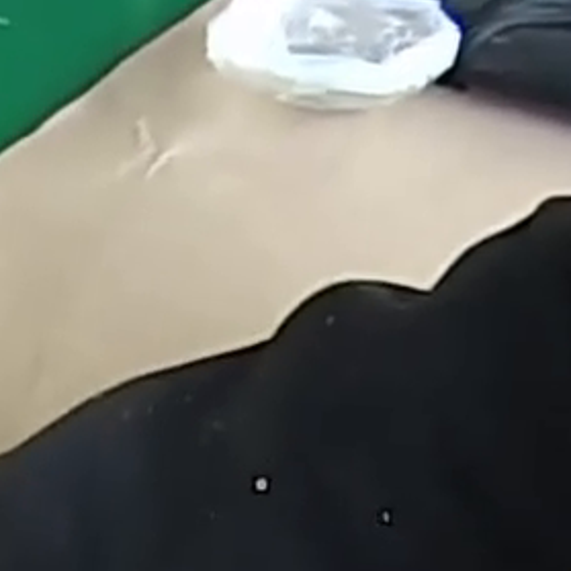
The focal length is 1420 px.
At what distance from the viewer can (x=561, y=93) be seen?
0.710 metres

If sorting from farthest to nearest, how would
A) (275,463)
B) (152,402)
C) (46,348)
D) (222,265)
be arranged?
(222,265), (46,348), (152,402), (275,463)

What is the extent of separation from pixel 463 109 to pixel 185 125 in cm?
13.7

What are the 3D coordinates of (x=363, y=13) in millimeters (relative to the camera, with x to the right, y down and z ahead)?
(38, -136, 721)

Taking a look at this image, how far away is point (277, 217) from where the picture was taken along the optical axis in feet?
2.152

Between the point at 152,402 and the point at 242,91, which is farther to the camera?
the point at 242,91

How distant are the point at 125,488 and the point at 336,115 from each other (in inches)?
12.34

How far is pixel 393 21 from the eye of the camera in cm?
71.0

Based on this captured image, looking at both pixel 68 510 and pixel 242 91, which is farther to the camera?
pixel 242 91

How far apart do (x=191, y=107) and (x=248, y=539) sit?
1.052 ft

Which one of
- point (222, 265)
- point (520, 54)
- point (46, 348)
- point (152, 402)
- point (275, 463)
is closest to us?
point (275, 463)

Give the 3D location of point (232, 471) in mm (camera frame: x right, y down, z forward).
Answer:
(-15, 54, 411)

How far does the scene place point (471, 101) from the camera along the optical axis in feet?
2.313

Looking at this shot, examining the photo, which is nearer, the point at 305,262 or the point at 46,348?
the point at 46,348

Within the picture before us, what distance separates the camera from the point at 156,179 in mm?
650

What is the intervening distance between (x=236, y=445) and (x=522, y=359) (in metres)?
0.086

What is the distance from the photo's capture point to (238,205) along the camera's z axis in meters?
0.656

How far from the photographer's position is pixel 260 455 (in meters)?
0.412

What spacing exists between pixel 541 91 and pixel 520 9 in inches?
1.71

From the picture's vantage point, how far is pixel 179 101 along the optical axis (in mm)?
677

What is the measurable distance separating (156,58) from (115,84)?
0.089ft

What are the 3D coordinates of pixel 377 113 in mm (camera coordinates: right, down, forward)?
(43, -82, 689)

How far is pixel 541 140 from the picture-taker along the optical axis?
0.700 m
